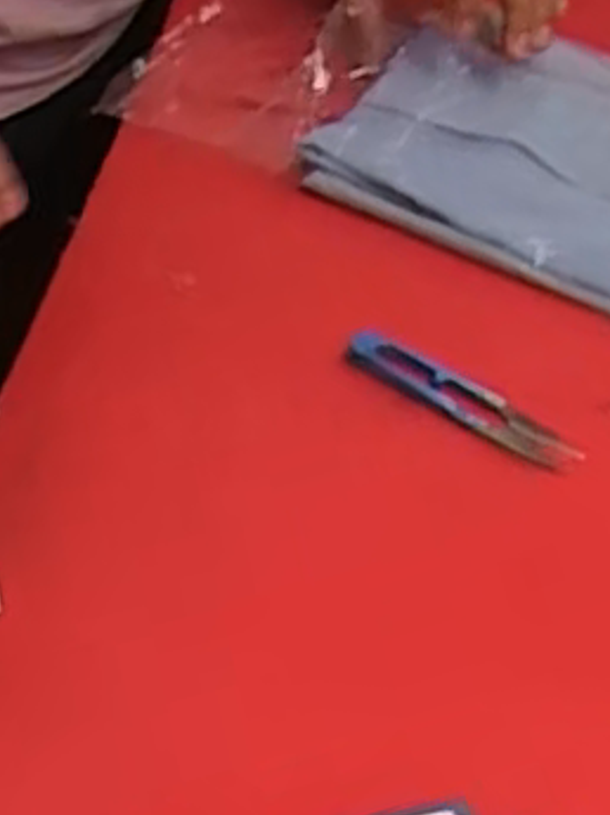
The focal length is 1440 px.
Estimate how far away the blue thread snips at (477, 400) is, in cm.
60.4
